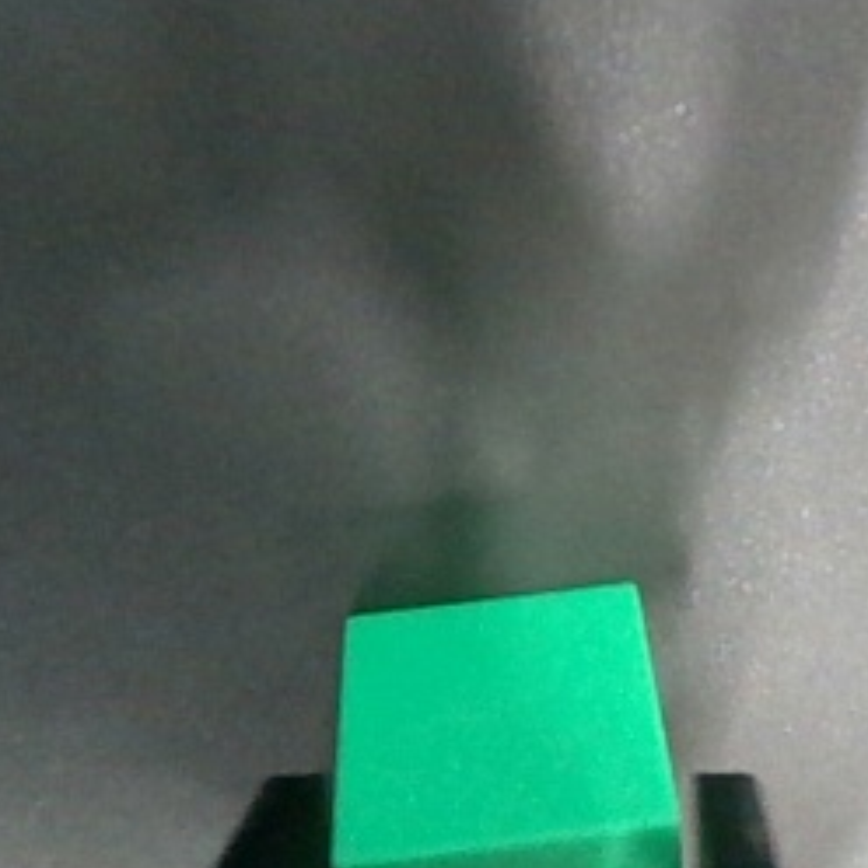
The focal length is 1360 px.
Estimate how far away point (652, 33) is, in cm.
11.9
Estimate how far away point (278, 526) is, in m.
0.149
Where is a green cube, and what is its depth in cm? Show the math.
Location: (505, 834)
Edge pixels: (334, 835), (674, 794)
Size in the image = √((674 − 334)² + (835 − 794)²) = 342 px
Actual size ≈ 3.4 cm
Distance = focal length × actual size ÷ size in the image = 1360 × 3.4 ÷ 342 = 13.5 cm
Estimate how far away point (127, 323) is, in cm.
13.1
